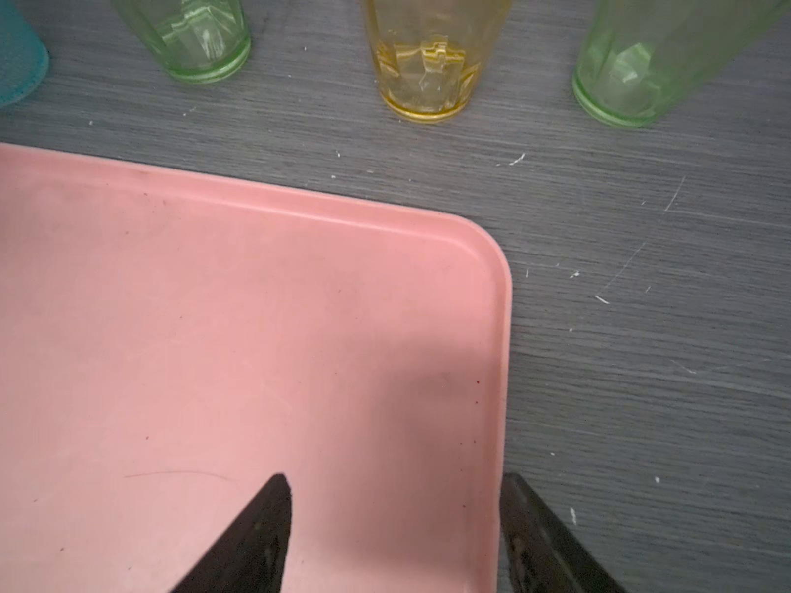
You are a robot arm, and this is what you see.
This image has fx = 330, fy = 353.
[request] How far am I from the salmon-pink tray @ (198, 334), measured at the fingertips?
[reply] 4.9 inches.
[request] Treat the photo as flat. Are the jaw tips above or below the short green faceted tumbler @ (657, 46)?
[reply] The jaw tips appear below the short green faceted tumbler @ (657, 46) in the photo.
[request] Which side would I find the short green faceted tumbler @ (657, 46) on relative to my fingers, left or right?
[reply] Easy: right.
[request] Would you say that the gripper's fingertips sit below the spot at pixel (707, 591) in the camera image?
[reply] No.
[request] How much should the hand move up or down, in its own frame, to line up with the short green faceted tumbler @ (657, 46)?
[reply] 4.6 inches up in the tool frame.
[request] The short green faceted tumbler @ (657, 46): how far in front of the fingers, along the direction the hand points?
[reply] About 5.1 inches, forward only.
